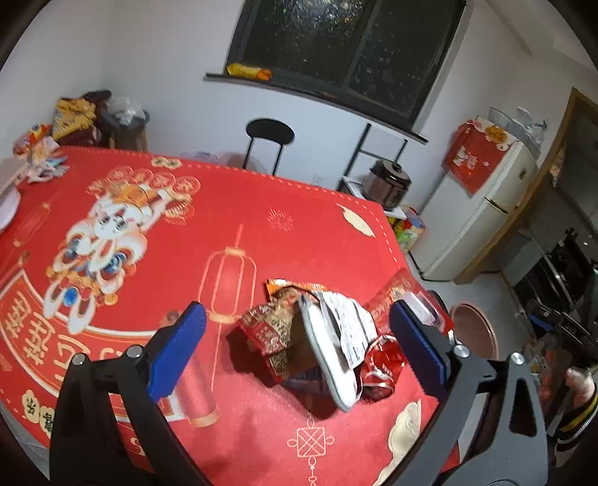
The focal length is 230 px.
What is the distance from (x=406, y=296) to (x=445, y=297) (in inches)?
68.19

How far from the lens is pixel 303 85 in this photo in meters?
1.202

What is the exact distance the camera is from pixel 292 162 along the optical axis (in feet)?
4.877

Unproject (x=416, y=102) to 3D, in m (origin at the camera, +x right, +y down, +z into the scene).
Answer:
(0.904, -1.055, 1.373)

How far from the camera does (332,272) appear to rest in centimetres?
46.5

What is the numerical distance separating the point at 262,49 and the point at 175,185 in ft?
3.593

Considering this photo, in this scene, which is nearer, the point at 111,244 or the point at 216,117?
the point at 111,244

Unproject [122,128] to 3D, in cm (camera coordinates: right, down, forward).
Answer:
(-88.5, -55.7, 79.4)

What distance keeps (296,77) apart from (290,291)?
136.7 centimetres

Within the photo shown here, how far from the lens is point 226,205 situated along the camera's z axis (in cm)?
51.6

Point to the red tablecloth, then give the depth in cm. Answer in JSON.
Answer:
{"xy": [262, 243], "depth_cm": 46.6}

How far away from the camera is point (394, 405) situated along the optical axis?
0.927ft

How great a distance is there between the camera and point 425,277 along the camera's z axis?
168.5 centimetres

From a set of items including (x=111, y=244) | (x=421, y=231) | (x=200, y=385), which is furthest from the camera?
(x=421, y=231)

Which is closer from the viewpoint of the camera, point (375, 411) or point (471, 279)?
point (375, 411)

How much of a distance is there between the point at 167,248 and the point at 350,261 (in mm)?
383

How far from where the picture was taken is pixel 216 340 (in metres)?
0.298

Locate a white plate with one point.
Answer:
(8,206)

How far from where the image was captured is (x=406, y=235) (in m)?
1.626
